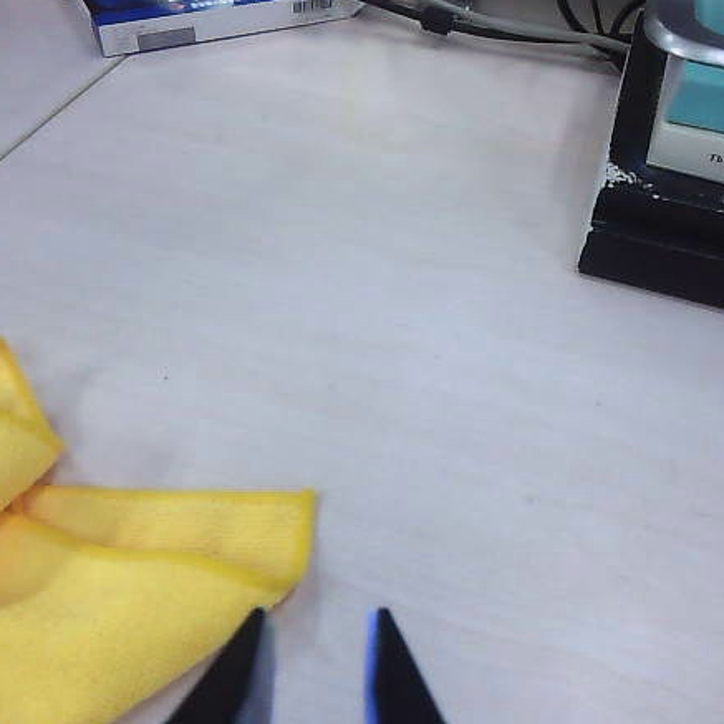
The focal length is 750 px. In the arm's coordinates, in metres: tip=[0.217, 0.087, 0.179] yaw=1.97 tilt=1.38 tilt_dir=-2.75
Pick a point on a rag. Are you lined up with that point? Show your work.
Rag: pixel (52, 592)
Where the gripper would land if it went straight down: below the image
Error right in the image ≈ -0.092 m
Error up in the image ≈ 0.071 m
Image right, in the arm's axes = (cos(yaw), sin(yaw)) = (cos(1.97), sin(1.97)) = (-0.389, 0.921)
Image up, in the arm's axes = (-sin(yaw), cos(yaw)) = (-0.921, -0.389)
Move = error right · image right + error up · image up = -0.092 · (-0.389, 0.921) + 0.071 · (-0.921, -0.389) = (-0.030, -0.112) m
Target = tip + move = (0.217, 0.087) + (-0.030, -0.112) = (0.187, -0.025) m
Length of the move = √((-0.030)² + (-0.112)²) = 0.116 m
Lined up (within 0.02 m)? 0.116 ≥ 0.02, so no
